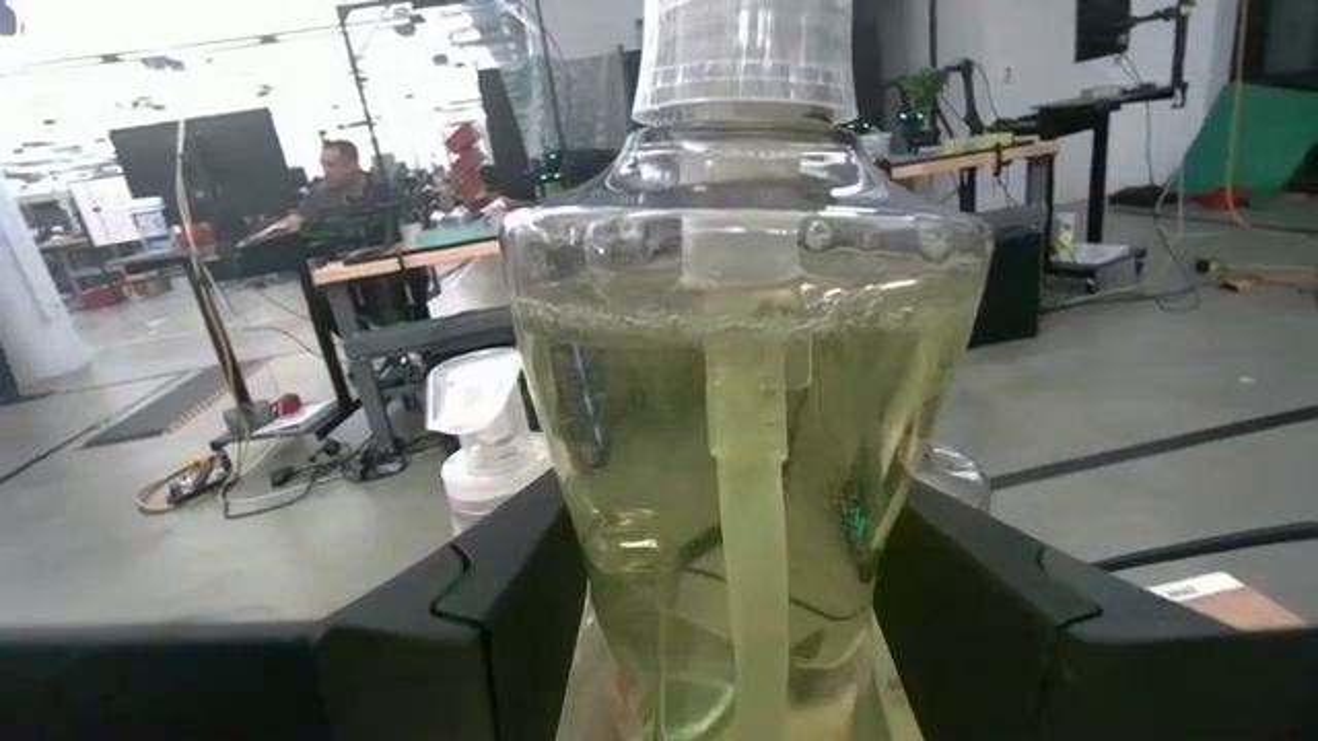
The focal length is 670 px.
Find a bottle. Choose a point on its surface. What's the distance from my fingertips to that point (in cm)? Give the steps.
Where the fingertips would meet: pixel (725, 485), depth: about 10.9 cm
Bottle: pixel (744, 287), depth: about 7.4 cm
Forward = object depth - fingertip depth = 7.4 - 10.9 = -3.5 cm
Right of the fingertips: about -0.1 cm
Down from the fingertips: about -2.8 cm
Distance = sqrt(forward^2 + right^2 + down^2) = sqrt((-3.5)^2 + (-0.1)^2 + (-2.8)^2) = 4.5 cm
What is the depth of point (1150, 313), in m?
3.033
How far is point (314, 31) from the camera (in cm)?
358.6
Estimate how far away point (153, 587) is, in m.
2.300
